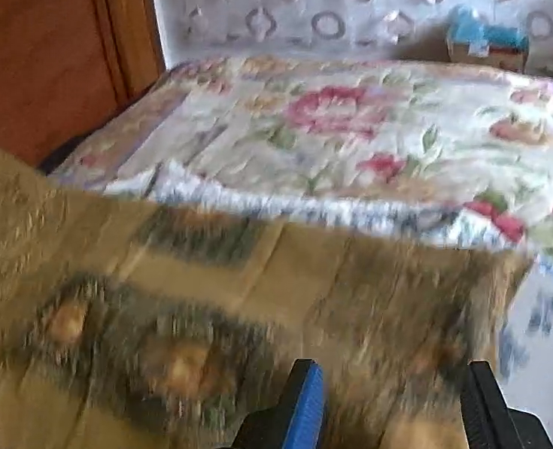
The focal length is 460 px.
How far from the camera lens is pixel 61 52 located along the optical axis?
3.706 ft

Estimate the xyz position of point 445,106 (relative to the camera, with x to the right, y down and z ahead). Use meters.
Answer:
(0.431, -0.317, 1.159)

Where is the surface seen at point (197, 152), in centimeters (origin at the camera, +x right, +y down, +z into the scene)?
(-19.4, -17.2, 112.4)

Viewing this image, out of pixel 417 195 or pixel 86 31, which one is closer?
pixel 417 195

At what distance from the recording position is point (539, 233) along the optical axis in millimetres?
743

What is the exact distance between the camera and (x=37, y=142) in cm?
110.6

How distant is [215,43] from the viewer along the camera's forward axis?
227.2 centimetres

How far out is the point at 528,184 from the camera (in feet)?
2.83

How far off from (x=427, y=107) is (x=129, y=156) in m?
0.77

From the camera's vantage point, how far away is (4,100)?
978 millimetres

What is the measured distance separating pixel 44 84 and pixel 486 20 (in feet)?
5.63

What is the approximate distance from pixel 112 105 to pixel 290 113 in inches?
22.52

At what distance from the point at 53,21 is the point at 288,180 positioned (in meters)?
0.79

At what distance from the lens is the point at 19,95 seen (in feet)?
3.36

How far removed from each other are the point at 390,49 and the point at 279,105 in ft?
3.35

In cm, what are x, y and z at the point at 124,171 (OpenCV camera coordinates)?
(-36.8, -12.8, 108.6)

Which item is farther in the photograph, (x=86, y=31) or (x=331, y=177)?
(x=86, y=31)

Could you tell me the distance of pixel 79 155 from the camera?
114.3 centimetres

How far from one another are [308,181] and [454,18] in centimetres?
133.0

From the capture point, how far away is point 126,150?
1.16 m
